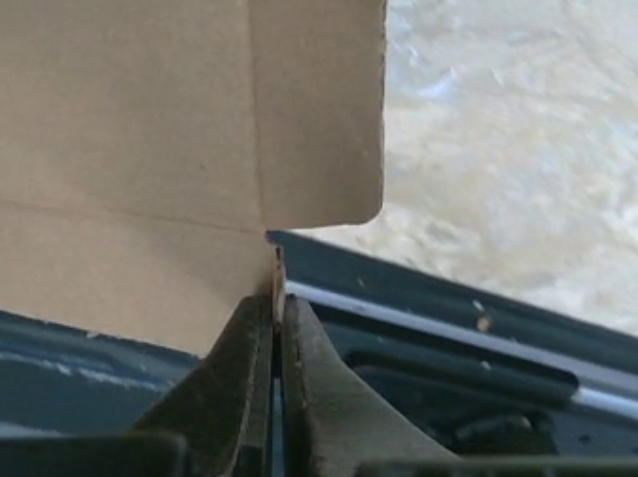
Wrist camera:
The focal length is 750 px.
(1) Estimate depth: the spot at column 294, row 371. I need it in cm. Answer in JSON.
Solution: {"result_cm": 9.8}
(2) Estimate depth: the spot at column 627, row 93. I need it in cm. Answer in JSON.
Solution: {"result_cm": 27.3}
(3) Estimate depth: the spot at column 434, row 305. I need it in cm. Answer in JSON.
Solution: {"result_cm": 34.4}
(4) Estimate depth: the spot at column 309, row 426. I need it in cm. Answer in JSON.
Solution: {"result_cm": 8.0}
